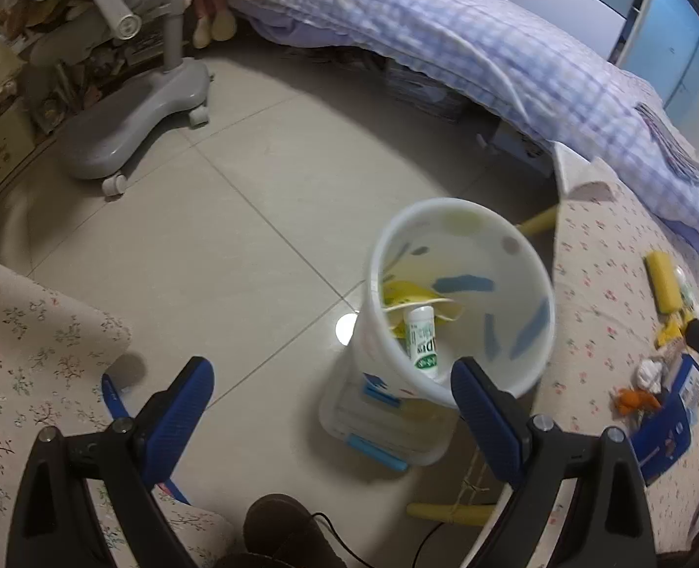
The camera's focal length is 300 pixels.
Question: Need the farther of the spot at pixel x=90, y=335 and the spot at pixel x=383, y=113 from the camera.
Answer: spot at pixel x=383, y=113

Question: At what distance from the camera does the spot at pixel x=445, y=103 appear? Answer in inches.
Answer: 31.2

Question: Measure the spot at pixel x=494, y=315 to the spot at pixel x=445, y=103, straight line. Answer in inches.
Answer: 30.4

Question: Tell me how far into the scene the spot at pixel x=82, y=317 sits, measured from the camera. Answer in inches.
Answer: 10.3

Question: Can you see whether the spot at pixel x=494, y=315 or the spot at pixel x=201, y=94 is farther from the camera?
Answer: spot at pixel x=201, y=94

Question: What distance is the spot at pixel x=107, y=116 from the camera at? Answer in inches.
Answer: 22.8

